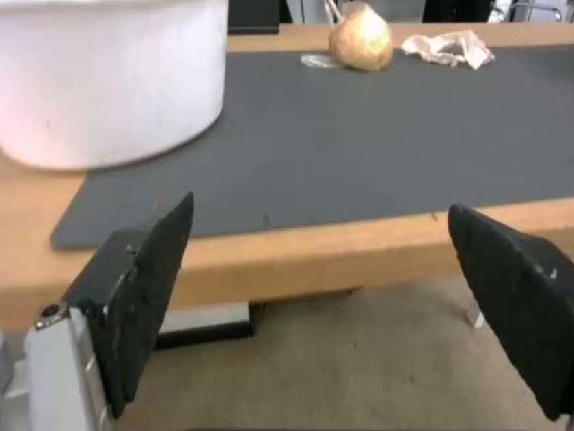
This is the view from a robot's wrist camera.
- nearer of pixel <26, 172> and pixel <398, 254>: pixel <398, 254>
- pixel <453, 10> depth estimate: 181.8 cm
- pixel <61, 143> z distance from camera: 22.2 cm
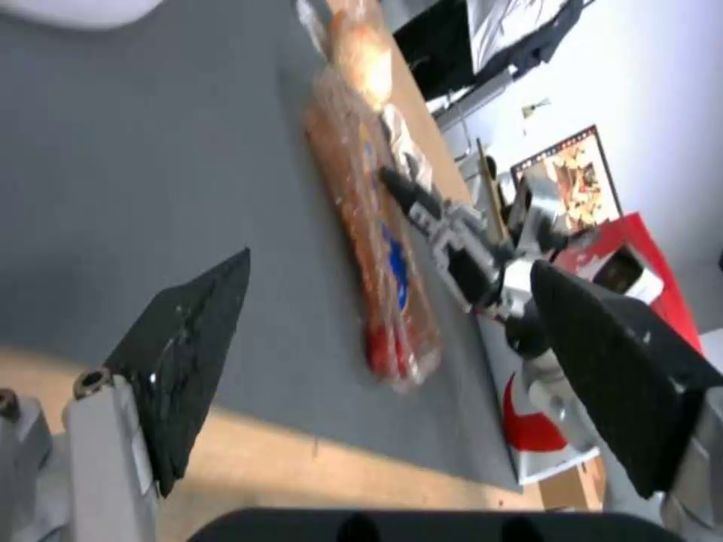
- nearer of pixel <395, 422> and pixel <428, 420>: pixel <395, 422>
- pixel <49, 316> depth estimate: 11.7 cm
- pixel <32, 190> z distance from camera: 12.2 cm
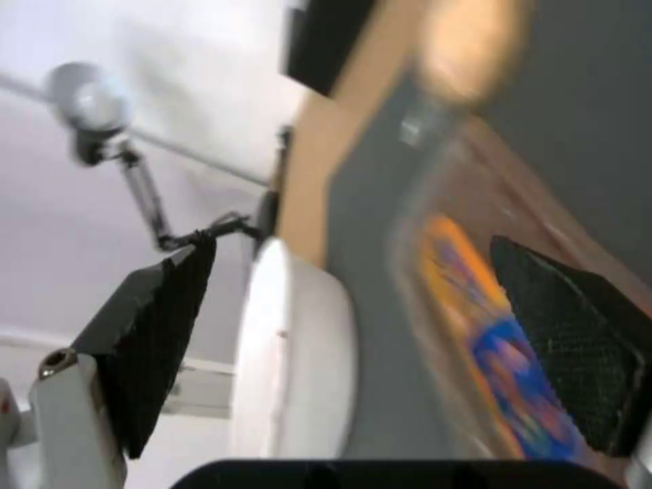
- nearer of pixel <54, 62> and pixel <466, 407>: pixel <466, 407>
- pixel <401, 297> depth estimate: 30.0 cm
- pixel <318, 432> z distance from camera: 33.7 cm
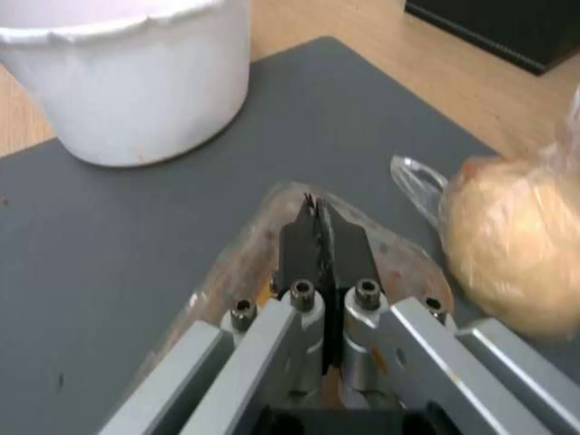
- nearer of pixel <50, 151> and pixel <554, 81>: pixel <50, 151>
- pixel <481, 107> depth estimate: 29.6 cm
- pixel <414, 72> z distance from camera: 34.0 cm
